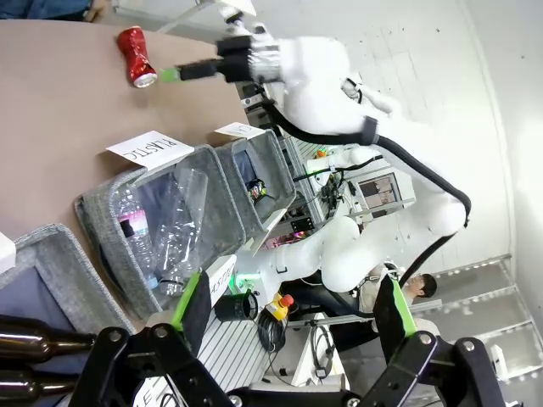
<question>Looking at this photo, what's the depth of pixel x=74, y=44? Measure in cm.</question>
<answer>42.2 centimeters.</answer>
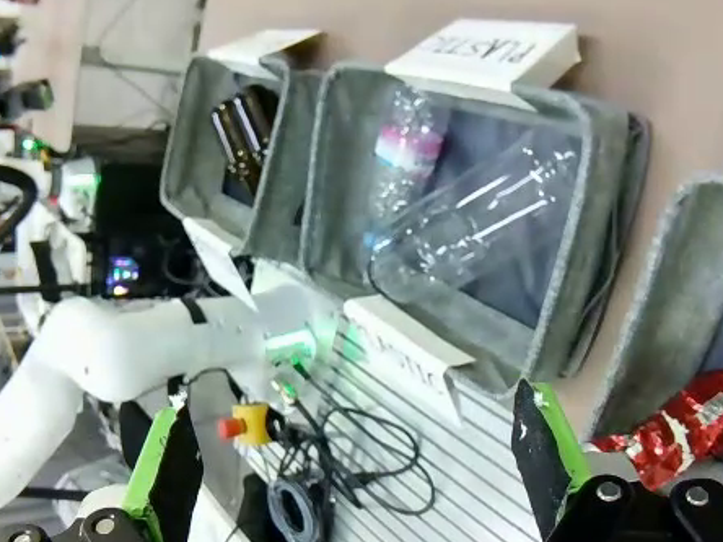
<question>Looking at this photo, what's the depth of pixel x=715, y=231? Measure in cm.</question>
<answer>35.2 centimeters.</answer>
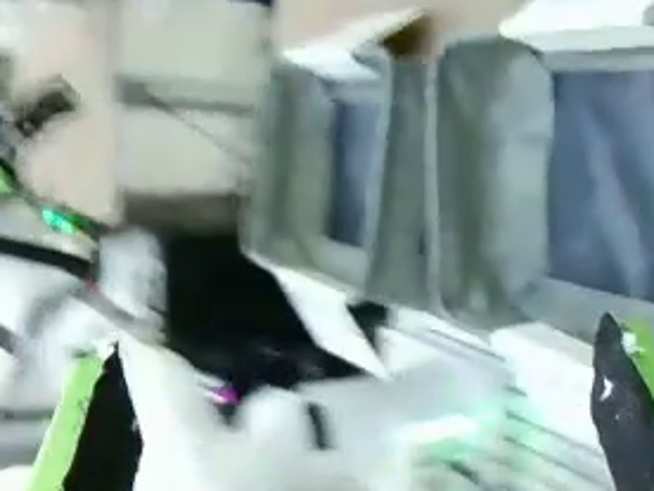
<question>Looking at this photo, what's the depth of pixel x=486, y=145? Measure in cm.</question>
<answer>67.4 centimeters.</answer>
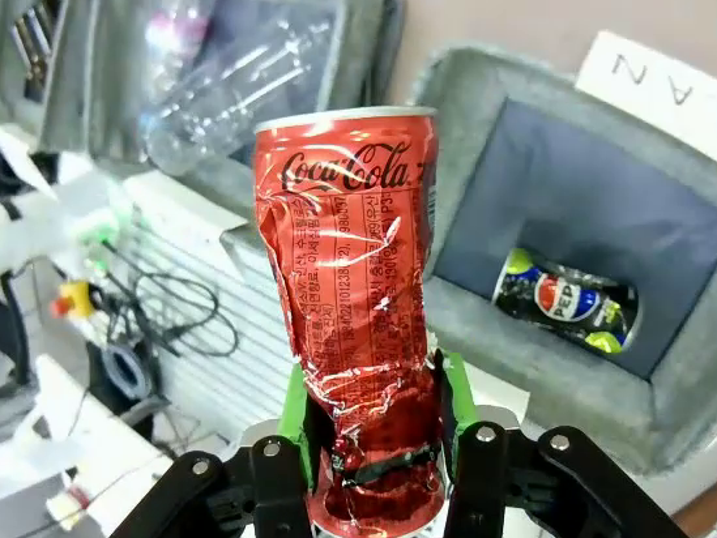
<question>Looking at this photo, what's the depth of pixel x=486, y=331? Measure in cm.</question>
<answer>38.6 centimeters.</answer>
